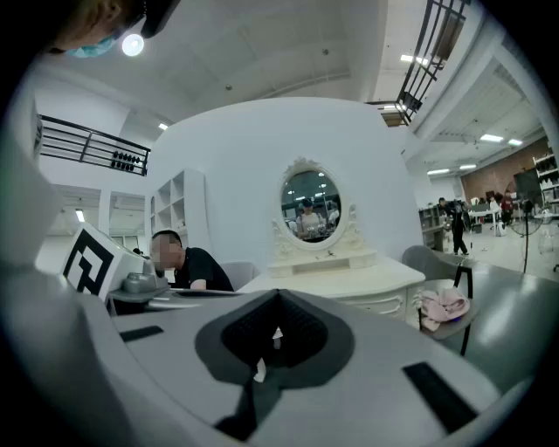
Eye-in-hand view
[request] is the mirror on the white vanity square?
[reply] No, the mirror is oval with an ornate white frame.
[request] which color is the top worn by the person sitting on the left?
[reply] Black
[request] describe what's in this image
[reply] A fisheye view over a grey and black gripper shows a white vanity with a mirror against a white wall, a person in a black top on the left, a chair with pink fabric on the right, and more people in a large room behind.
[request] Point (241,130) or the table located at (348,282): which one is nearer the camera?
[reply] table located at (348,282)
